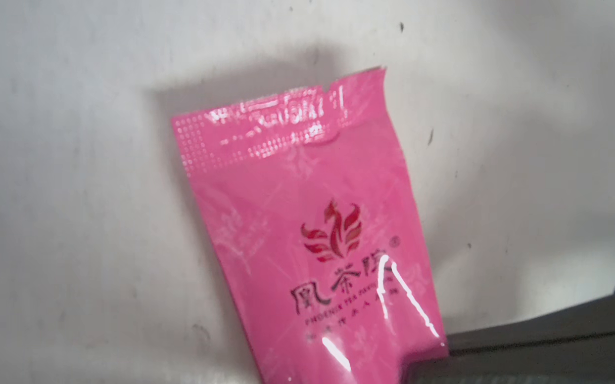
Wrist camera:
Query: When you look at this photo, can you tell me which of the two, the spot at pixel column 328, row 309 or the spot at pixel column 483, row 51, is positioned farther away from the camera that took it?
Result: The spot at pixel column 483, row 51
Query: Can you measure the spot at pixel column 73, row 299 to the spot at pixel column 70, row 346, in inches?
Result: 0.4 inches
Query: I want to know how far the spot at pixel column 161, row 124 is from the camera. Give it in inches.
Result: 2.9 inches
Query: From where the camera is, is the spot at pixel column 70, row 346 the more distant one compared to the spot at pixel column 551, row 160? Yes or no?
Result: No
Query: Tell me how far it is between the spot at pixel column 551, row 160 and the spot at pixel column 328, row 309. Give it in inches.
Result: 5.9 inches
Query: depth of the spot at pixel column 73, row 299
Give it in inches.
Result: 2.4 inches
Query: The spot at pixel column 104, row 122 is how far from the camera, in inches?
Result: 2.6 inches
